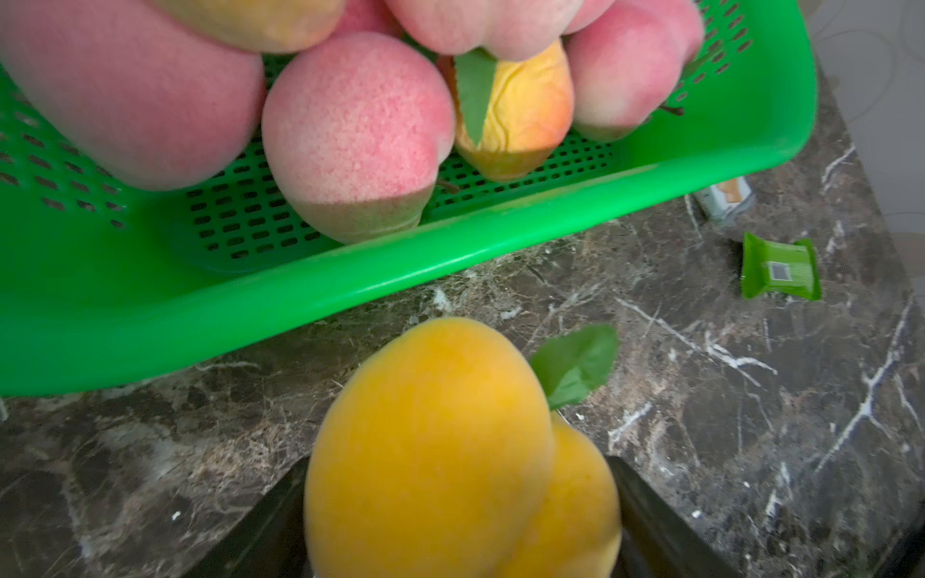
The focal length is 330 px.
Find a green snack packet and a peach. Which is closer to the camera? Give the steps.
Green snack packet: pixel (778, 266), depth ≈ 27.3 cm
Peach: pixel (358, 111), depth ≈ 11.2 cm
Comparison: 11.2 < 27.3
Closer: peach
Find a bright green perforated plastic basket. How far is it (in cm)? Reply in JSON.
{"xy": [152, 316], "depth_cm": 7.6}
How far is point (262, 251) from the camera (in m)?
0.169
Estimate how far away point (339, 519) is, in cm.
6.3
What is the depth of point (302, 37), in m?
0.105
